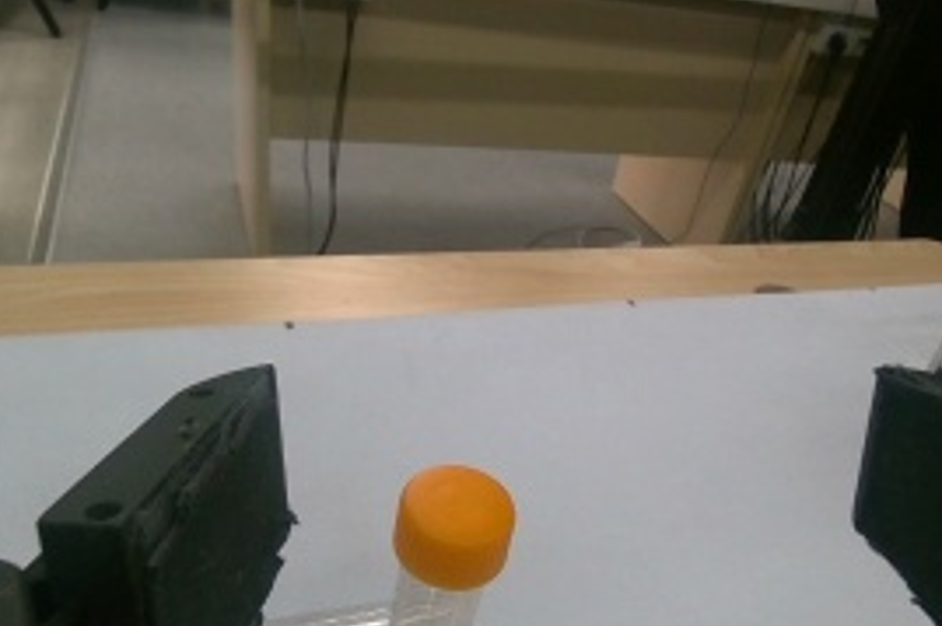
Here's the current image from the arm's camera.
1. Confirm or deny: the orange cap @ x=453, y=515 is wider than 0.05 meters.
No
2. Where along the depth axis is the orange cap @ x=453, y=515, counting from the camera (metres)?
Roughly 0.131 meters
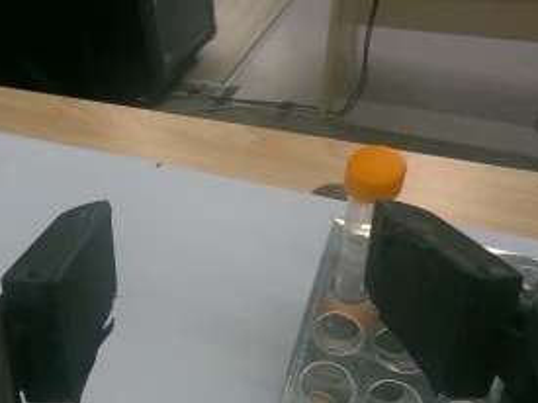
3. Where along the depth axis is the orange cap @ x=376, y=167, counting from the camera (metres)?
Roughly 0.151 meters
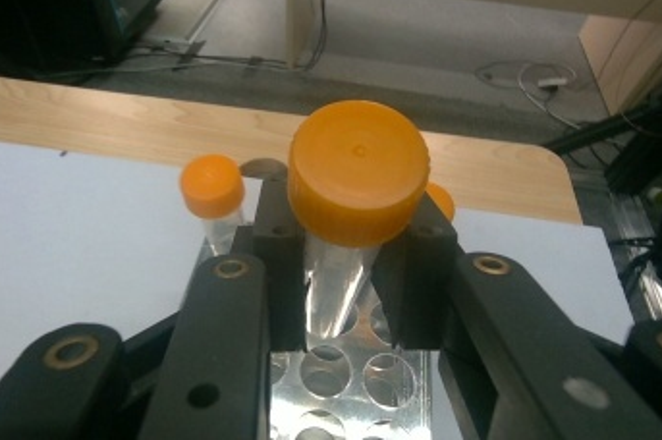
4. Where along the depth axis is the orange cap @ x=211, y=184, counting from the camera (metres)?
Roughly 0.138 meters
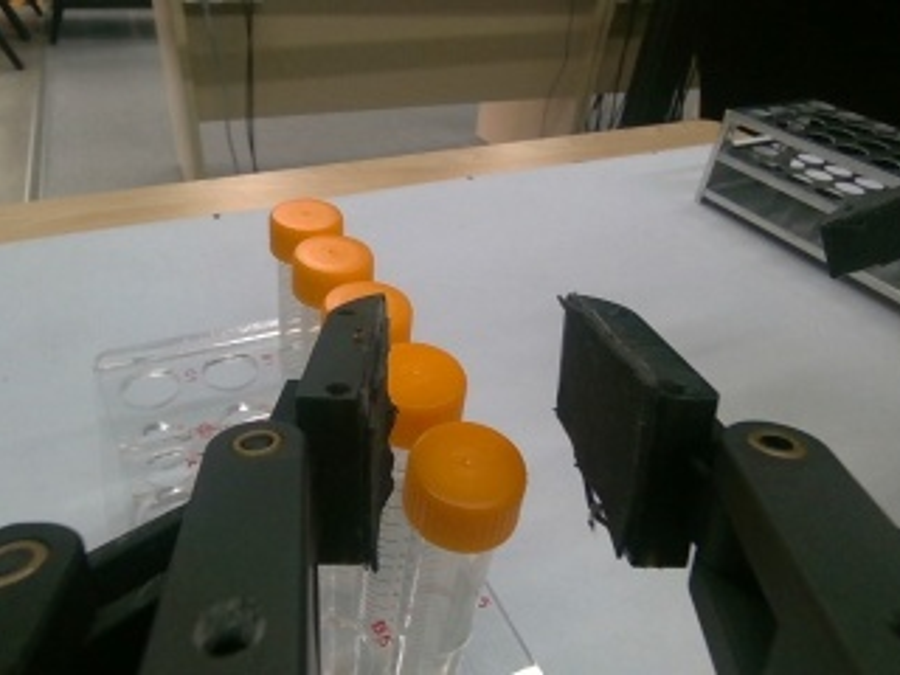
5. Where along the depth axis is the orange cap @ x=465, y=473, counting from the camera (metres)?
Roughly 0.102 meters
